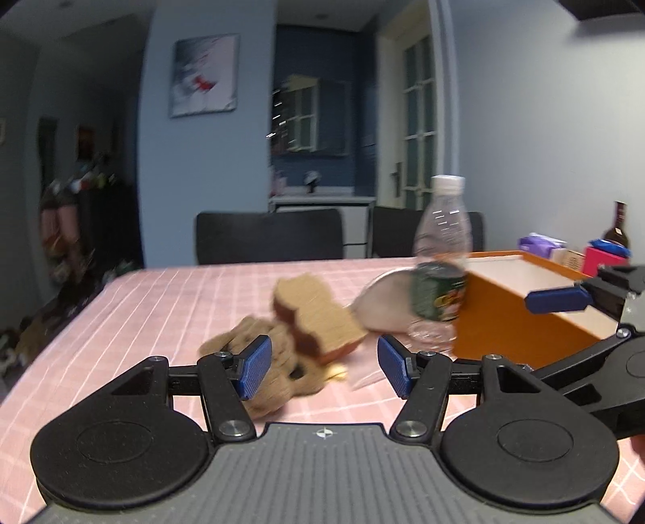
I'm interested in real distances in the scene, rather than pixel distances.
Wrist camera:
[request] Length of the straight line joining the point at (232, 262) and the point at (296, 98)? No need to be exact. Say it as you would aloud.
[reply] two hundred thirteen centimetres
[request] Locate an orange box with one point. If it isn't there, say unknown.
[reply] (520, 315)
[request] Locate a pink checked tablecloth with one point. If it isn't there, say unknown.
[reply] (161, 306)
